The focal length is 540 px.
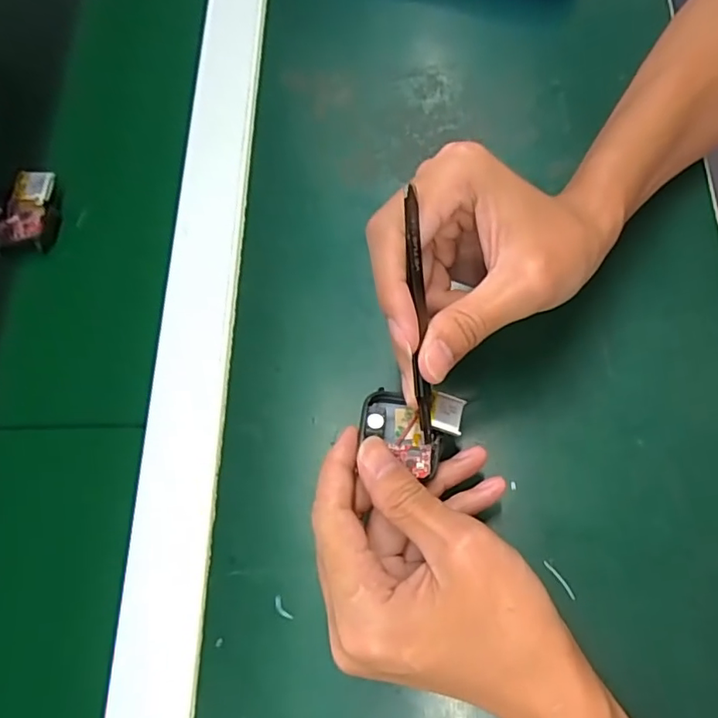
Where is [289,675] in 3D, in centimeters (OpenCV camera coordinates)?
(-3.1, 15.2, 25.1)

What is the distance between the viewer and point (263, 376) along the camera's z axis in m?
0.322

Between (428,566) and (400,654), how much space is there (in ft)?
0.115

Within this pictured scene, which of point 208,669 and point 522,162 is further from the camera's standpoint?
point 522,162

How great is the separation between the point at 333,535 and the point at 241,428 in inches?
4.66

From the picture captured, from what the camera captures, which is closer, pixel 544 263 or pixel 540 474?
pixel 544 263

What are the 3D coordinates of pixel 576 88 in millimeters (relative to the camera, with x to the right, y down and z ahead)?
(157, -186, 388)

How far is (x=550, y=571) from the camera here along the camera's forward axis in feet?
0.820

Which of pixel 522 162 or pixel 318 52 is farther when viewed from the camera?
pixel 318 52

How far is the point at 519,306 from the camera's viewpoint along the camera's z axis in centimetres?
23.3

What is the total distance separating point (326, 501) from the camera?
21.9 cm

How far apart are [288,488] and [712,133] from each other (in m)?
0.322

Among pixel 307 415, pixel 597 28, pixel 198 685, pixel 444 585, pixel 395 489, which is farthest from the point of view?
pixel 597 28

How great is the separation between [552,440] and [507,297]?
0.313 ft

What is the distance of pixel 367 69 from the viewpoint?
41.8 cm

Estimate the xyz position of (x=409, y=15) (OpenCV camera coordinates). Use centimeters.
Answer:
(4.5, -24.8, 44.1)

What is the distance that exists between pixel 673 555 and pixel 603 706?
98 millimetres

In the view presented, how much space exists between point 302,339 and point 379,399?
8.4 centimetres

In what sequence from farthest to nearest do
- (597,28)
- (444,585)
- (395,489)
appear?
(597,28) → (395,489) → (444,585)

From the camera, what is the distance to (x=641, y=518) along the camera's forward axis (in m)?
0.251

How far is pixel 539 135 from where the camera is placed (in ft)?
1.215

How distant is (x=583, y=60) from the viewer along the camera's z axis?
0.403m

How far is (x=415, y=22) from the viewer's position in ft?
1.428
